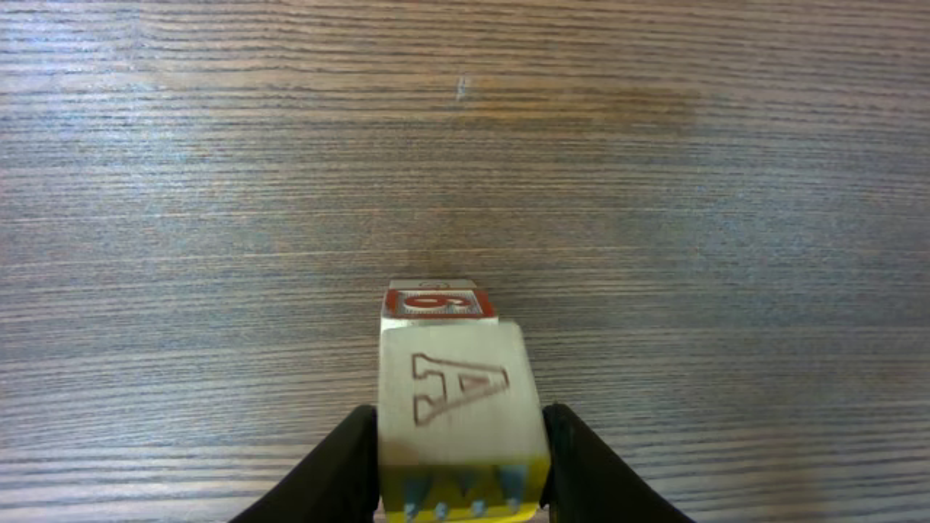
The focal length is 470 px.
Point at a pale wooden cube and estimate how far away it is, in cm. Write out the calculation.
Location: (462, 445)
Edge pixels: (378, 423), (542, 421)
Apparent size = sqrt((542 - 378)^2 + (423 - 421)^2) = 164 px
Real size: about 2.9 cm
Distance = focal length * real size / apparent size = 470 * 2.9 / 164 = 8.3 cm
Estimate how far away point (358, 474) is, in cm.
7.5
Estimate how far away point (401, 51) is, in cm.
15.8
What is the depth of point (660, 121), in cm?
17.2
